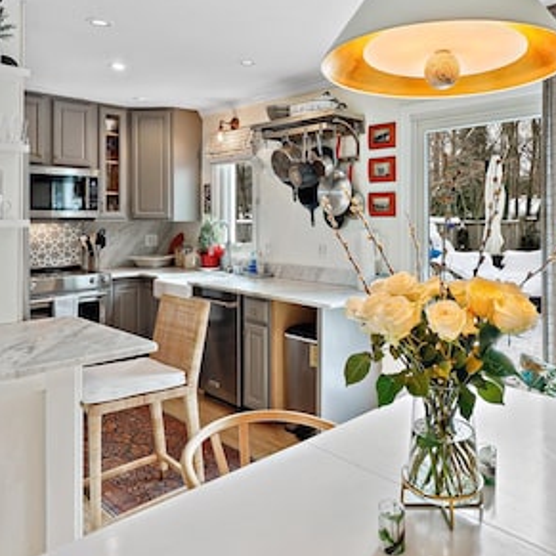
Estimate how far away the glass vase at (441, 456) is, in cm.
107.7
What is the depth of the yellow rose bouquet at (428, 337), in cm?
99.9
